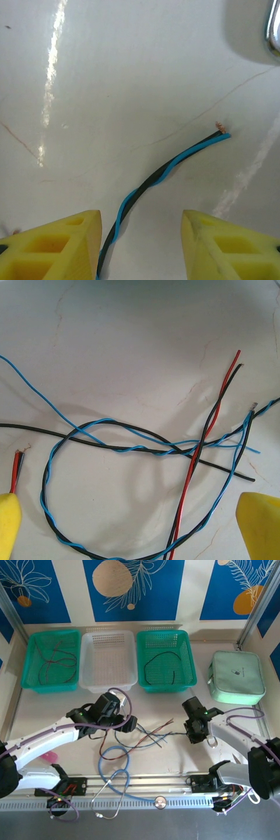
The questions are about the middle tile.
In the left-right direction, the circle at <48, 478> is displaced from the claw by 0.069 metres to the left.
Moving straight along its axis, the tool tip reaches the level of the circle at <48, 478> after 0.088 metres.
